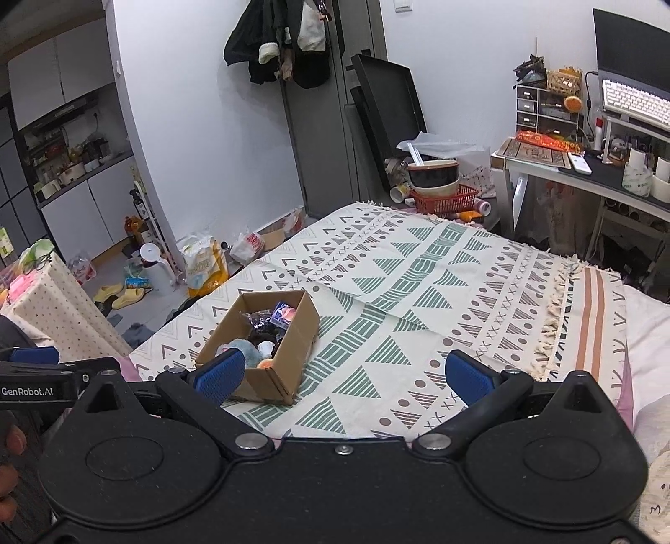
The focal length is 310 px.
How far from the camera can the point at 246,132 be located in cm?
156.8

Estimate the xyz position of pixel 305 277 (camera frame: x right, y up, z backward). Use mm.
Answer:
(-89, -4, -726)

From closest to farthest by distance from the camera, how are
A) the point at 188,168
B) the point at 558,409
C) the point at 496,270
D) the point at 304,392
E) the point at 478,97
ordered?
the point at 558,409 → the point at 304,392 → the point at 496,270 → the point at 478,97 → the point at 188,168

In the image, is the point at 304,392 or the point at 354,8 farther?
the point at 354,8

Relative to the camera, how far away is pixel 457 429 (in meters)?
0.060

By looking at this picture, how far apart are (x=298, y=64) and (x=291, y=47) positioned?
0.318ft

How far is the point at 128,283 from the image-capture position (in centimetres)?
156.3

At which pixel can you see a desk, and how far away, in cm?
(585, 180), 53.0 cm

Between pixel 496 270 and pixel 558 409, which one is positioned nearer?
pixel 558 409

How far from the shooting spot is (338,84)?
136.5 centimetres

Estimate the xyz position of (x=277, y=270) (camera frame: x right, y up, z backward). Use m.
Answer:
(-0.171, 0.014, -0.796)

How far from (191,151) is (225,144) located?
198 millimetres

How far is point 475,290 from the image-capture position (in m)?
0.610

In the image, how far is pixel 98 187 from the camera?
1.855m

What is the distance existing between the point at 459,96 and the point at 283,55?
2.847ft

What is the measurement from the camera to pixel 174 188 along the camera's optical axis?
1.371m

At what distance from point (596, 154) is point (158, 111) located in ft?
5.793

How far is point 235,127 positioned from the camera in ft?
4.935

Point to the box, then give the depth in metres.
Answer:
[289, 347], 0.472 metres

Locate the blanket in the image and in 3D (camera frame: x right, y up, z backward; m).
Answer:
[419,293], at (0.154, -0.037, -0.626)
